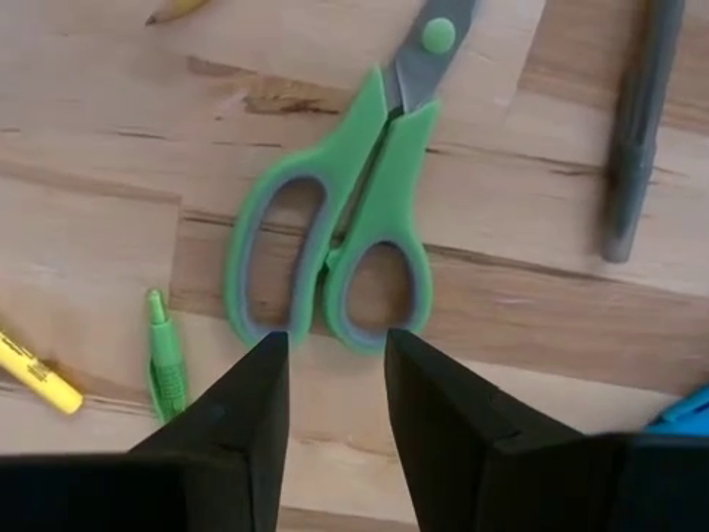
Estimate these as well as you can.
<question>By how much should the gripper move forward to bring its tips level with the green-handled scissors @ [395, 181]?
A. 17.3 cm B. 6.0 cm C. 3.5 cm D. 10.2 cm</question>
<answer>B. 6.0 cm</answer>
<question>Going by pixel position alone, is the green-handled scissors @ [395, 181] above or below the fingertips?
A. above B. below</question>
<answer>A. above</answer>
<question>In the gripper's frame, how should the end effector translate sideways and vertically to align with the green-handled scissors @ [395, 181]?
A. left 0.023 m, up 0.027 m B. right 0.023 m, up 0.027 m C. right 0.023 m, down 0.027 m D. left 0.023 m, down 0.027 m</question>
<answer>B. right 0.023 m, up 0.027 m</answer>
